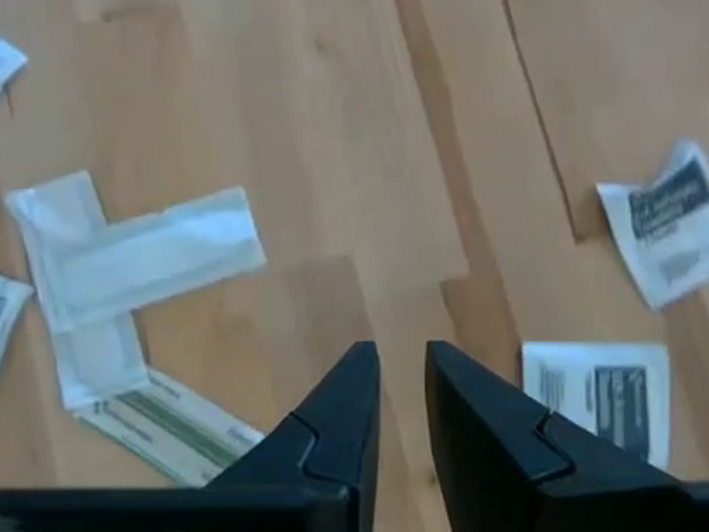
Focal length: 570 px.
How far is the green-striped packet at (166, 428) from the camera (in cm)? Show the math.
Actual size ~ 3.1 cm
Opposite edges: (147, 459), (190, 390)
Size in the image = sqrt((190 - 147)**2 + (459 - 390)**2) = 81 px
Distance = focal length * actual size / size in the image = 570 * 3.1 / 81 = 21.8 cm
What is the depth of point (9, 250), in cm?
22.8
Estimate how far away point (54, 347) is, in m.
0.22
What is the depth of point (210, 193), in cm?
22.9
